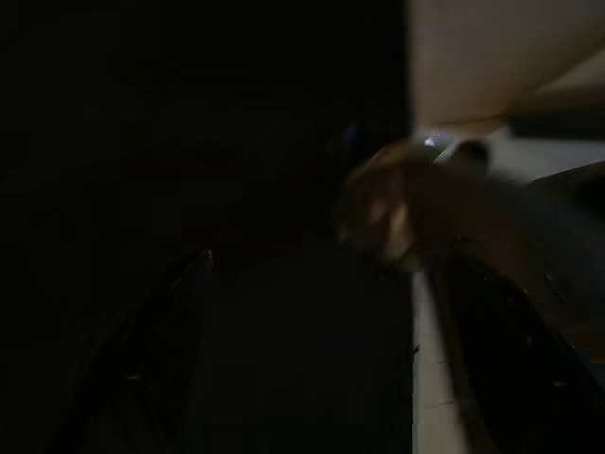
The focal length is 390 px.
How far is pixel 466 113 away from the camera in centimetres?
81.1

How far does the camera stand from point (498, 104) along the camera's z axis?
0.833 meters

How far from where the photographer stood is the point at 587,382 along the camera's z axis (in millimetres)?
63

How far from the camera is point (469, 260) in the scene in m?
0.100

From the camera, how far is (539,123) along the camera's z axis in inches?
33.26

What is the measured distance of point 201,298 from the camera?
0.095 metres

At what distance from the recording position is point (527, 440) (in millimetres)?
72

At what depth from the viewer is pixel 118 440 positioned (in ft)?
0.214
